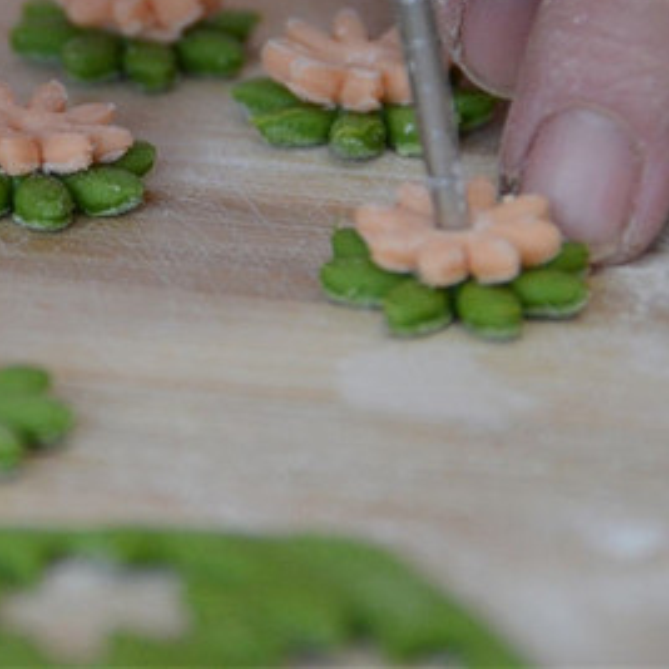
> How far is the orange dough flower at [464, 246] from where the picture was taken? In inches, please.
11.0in.
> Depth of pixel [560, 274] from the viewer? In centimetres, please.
Approximately 27.9cm.
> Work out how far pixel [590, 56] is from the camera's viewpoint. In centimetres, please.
Close to 28.6cm.
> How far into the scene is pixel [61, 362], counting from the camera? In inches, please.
10.7in or so.
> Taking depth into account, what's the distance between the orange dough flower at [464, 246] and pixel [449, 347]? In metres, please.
0.011m or so.
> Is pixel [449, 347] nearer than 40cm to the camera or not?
Yes
